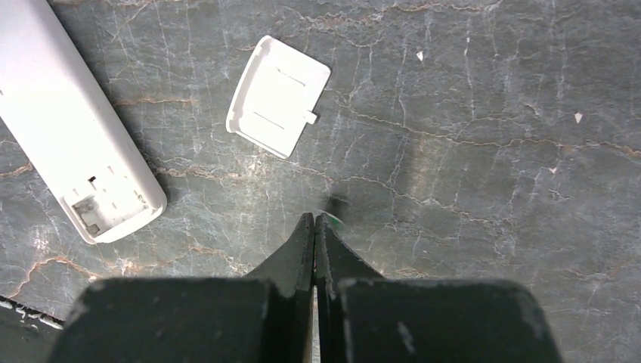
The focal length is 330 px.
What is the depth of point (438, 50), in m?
0.14
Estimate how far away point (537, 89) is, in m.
0.14
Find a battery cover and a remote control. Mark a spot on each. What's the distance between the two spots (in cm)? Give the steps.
Battery cover: at (278, 96), depth ≈ 15.6 cm
Remote control: at (72, 144), depth ≈ 16.7 cm
Gap in the image plane ≈ 11.0 cm
Depth gap = 16.7 - 15.6 = 1.1 cm
Distance = √(gap in the image plane² + depth gap²) = √(11.0² + 1.1²) = 11.1 cm
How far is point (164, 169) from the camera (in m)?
0.18
